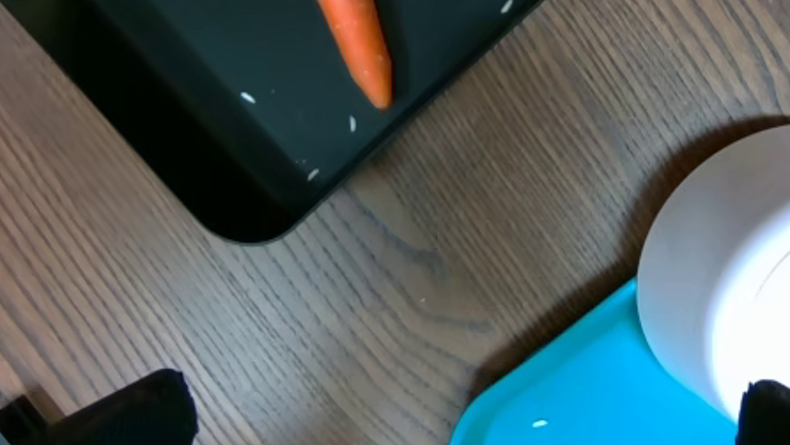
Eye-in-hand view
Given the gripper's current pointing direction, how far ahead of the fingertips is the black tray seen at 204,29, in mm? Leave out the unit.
171
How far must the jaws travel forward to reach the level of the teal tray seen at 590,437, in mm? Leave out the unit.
105
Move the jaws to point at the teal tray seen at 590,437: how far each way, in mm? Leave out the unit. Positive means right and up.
[+53, -126]
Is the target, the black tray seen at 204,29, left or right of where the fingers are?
left
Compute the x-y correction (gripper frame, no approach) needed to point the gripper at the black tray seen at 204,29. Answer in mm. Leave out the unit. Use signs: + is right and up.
[-108, +32]
